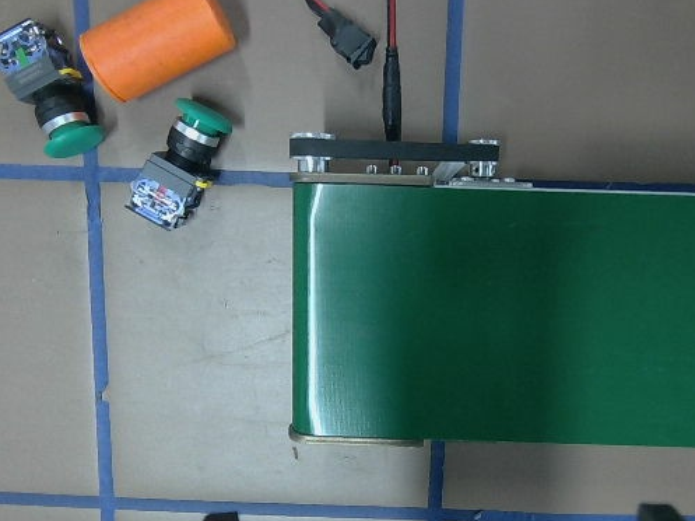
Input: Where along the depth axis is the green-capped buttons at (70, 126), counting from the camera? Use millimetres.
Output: roughly 414 millimetres
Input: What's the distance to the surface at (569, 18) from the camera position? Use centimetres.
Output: roughly 41 centimetres
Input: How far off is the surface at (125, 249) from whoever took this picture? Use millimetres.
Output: roughly 453 millimetres
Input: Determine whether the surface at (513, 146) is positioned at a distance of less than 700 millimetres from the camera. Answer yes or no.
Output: yes
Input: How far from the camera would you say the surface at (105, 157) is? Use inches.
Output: roughly 18 inches
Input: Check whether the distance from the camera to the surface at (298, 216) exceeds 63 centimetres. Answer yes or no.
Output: no
